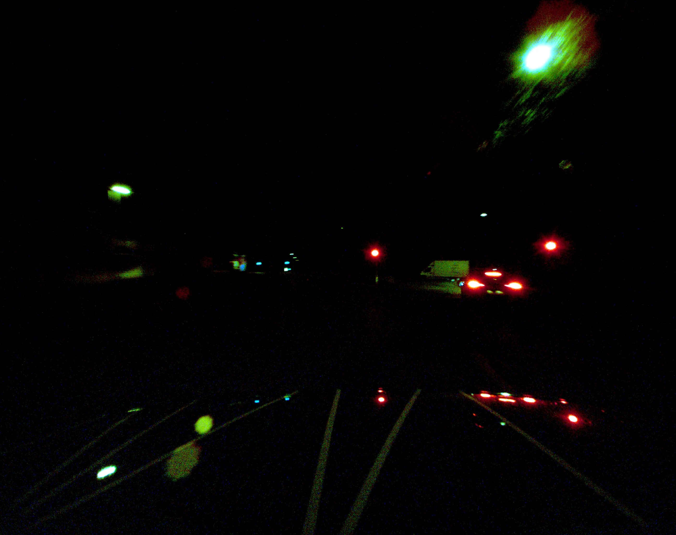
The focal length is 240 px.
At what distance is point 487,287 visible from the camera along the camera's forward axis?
8456 mm

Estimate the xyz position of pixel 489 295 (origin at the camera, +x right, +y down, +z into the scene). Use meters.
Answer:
(5.30, 0.90, 8.36)

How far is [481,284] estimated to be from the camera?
8.87 meters

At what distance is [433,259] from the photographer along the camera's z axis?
155 ft

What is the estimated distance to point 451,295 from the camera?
60.3 ft

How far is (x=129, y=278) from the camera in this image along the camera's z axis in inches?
639

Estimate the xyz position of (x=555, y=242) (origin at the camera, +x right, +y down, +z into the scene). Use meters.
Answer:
(51.34, -6.45, 56.30)

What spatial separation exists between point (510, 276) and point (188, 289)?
1879 inches

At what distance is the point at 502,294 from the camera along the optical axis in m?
8.23

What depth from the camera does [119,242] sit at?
15.2m

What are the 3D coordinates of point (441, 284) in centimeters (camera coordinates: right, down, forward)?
(1387, 198, 3229)

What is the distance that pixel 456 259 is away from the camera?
4542 centimetres

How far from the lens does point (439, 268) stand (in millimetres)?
33777

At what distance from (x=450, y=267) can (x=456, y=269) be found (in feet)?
2.43
